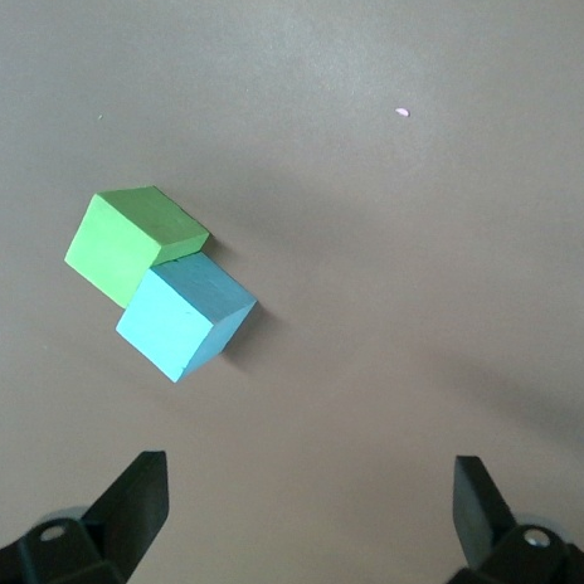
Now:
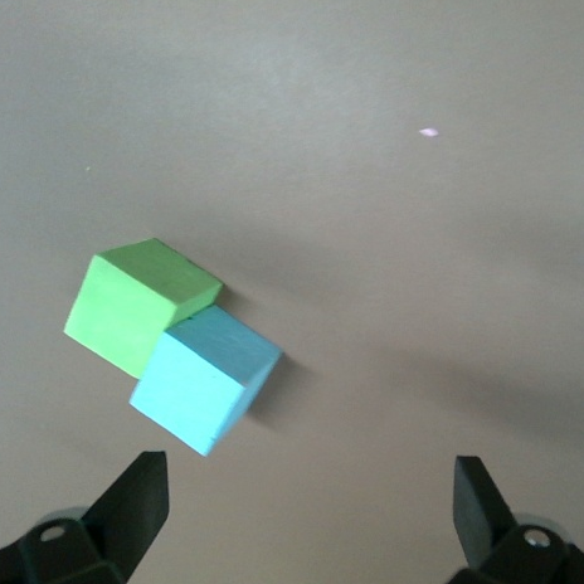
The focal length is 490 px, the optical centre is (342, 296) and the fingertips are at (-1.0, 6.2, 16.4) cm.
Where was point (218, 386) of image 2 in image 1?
[191, 322]
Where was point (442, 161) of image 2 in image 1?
[414, 141]
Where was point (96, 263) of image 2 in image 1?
[95, 201]
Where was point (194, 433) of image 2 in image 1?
[168, 362]
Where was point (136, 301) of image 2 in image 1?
[127, 239]
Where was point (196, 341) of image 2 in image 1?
[177, 281]
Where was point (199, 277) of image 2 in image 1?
[188, 225]
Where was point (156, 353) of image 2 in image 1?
[141, 287]
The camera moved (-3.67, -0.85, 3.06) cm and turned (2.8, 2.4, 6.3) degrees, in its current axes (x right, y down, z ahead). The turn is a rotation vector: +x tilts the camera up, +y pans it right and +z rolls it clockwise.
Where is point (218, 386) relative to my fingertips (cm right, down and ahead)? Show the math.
Same point in image 1: (191, 322)
Lens distortion: small
Corrected for the turn = (191, 322) rotated by (-2.8, -2.4, -6.3) degrees = (173, 364)
Disparity in x = 173 - 218 = -45 px
Pixels from centre = 173 - 342 = -169 px
Depth = (focal length · move right - pixels from centre · move ahead) / disparity = (490 · (-3.67) - (-169) · 3.06) / (-45) = (-1798.3 - (-517.14)) / (-45) = -1281.16 / (-45) = 28.5 cm
Right of the camera = (x - centre x) · depth / focal length = (218 - 342) · 28.5 / 490 = -7.2 cm
Down from the camera = (y - centre y) · depth / focal length = (386 - 296) · 28.5 / 490 = 5.2 cm
From the fingertips = (right, down, depth) - fingertips = (-7.2, 5.2, 28.5) - (-1.0, 6.2, 16.4) = (-6.2, -1.0, 12.1) cm
If I closed now, would that point be between the fingertips? no
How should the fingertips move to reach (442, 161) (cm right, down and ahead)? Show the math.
Same point in image 1: (414, 141)
Lens distortion: small
Corrected for the turn = (414, 141) rotated by (-2.8, -2.4, -6.3) degrees = (377, 162)
Disparity in x = 377 - 442 = -65 px
Pixels from centre = 377 - 342 = 35 px
Depth = (focal length · move right - pixels from centre · move ahead) / disparity = (490 · (-3.67) - 35 · 3.06) / (-65) = (-1798.3 - 107.1) / (-65) = -1905.4 / (-65) = 29.3 cm
Right of the camera = (x - centre x) · depth / focal length = (442 - 342) · 29.3 / 490 = 6.0 cm
Down from the camera = (y - centre y) · depth / focal length = (161 - 296) · 29.3 / 490 = -8.1 cm
From the fingertips = (right, down, depth) - fingertips = (6.0, -8.1, 29.3) - (-1.0, 6.2, 16.4) = (7.0, -14.3, 12.9) cm
If I closed now, would that point be between the fingertips? no
